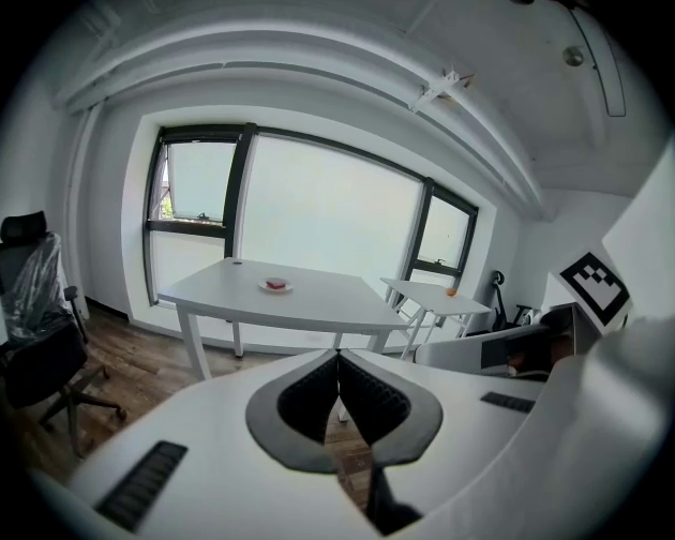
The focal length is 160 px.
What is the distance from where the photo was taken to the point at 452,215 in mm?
1563

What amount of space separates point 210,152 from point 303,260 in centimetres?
121.9

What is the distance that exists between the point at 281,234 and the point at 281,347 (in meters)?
0.890

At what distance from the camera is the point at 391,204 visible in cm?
136.8

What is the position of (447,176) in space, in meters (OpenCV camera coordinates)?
(0.973, -0.834, 1.148)

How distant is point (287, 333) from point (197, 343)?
880 mm

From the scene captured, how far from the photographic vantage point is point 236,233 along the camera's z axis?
1097mm

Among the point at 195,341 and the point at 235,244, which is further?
the point at 235,244

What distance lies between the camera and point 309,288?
69.5 cm

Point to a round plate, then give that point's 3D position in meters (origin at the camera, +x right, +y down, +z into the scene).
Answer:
(264, 285), at (-0.292, 0.062, 0.610)

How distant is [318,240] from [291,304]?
2.840 feet

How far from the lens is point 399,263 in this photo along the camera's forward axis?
1.558 meters

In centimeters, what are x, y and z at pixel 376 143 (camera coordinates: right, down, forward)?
(28.5, -93.1, 98.4)

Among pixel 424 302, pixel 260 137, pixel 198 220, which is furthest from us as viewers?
pixel 198 220

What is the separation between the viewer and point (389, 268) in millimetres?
1545

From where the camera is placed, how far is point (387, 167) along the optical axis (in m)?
1.252

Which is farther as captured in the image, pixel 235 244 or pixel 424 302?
pixel 235 244

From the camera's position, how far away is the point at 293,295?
59.9 cm
